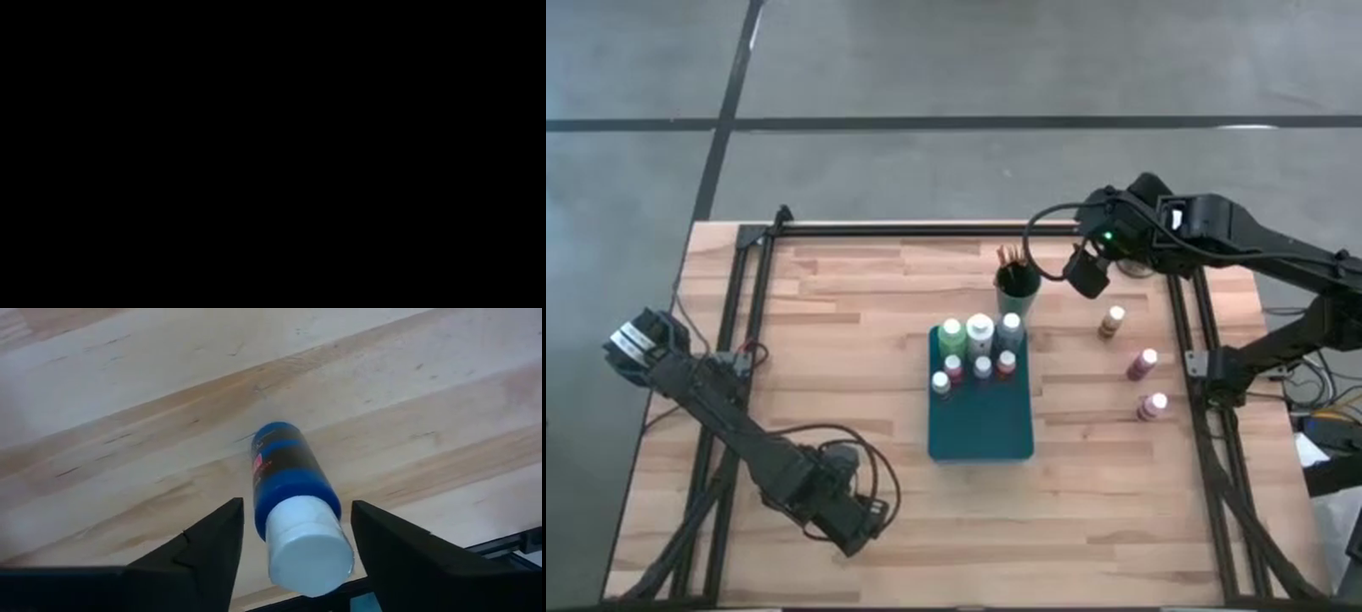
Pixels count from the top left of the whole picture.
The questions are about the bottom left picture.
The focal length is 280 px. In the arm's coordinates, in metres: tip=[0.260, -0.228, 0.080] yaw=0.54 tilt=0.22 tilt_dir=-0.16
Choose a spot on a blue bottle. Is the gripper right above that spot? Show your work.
Blue bottle: pixel (289, 488)
Spot straight below the gripper: (298, 510)
Error right in the picture ≈ -0.005 m
Error up in the picture ≈ 0.013 m
Picture right, in the arm's axes = (cos(yaw), sin(yaw)) = (cos(0.54), sin(0.54)) = (0.858, 0.514)
Picture up, in the arm's axes = (-sin(yaw), cos(yaw)) = (-0.514, 0.858)
Move = error right × picture right + error up × picture up = -0.005 × (0.858, 0.514) + 0.013 × (-0.514, 0.858) = (-0.011, 0.009) m
New position = tip + move = (0.260, -0.228) + (-0.011, 0.009) = (0.249, -0.219) m
Distance to move = √((-0.011)² + 0.009²) = 0.014 m
Lined up (within 0.02 m)? 0.014 < 0.02, so yes
